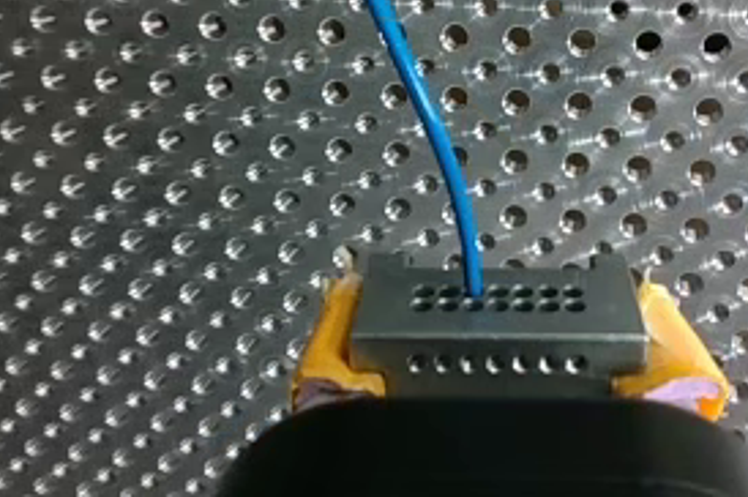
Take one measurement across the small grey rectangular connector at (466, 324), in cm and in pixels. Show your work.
Real span ≈ 4.0 cm
Endpoints: (356, 324), (642, 324)
Span in pixels = 642 - 356 = 286 px
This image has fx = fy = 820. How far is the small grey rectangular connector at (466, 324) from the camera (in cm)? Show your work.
Distance = focal length × real span / span in pixels = 820 × 4.0 / 286 = 11.5 cm
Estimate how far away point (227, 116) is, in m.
0.28
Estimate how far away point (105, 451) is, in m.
0.34
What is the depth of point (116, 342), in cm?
32.1
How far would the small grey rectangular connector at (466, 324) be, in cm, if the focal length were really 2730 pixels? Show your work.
Distance = focal length × real span / span in pixels = 2730 × 4.0 / 286 = 38.2 cm
